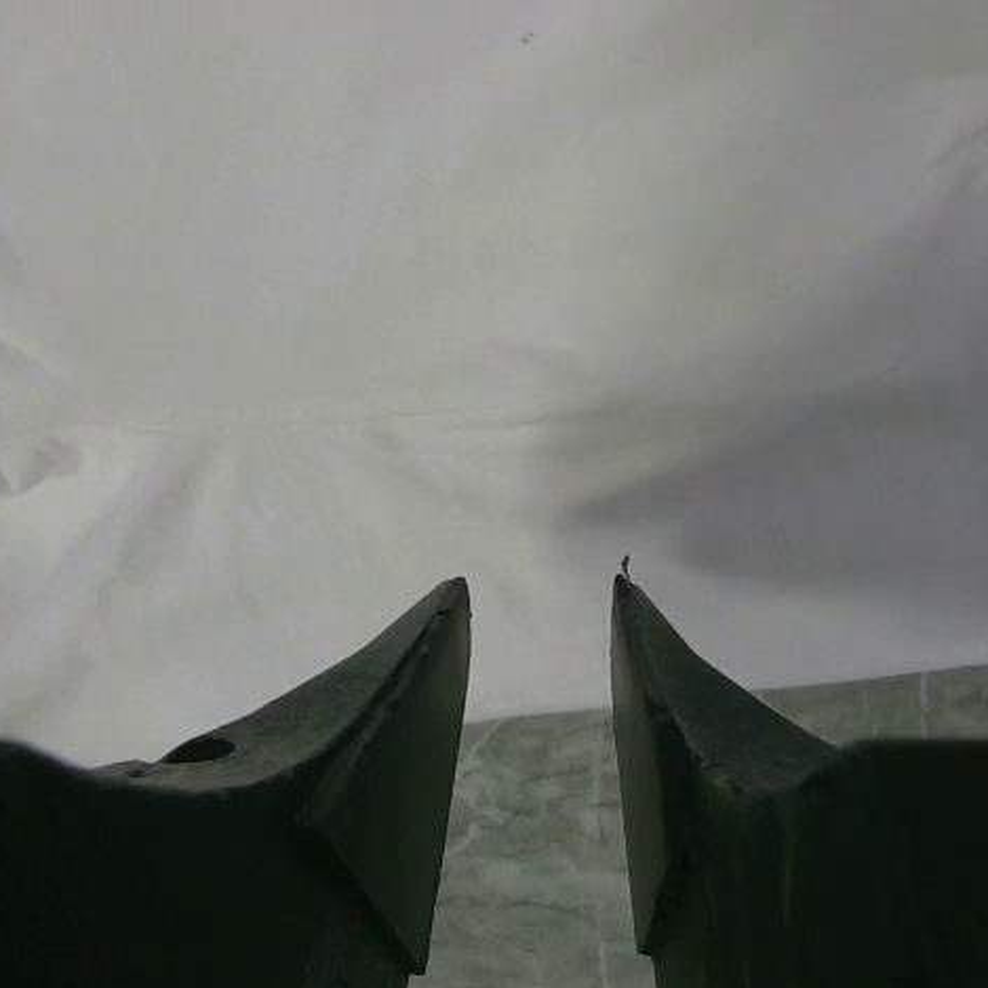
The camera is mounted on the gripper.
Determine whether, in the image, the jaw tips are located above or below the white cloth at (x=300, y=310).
below
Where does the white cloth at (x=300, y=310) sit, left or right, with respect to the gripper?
left
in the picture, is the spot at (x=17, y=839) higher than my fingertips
no
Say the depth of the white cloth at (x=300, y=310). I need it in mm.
approx. 175 millimetres
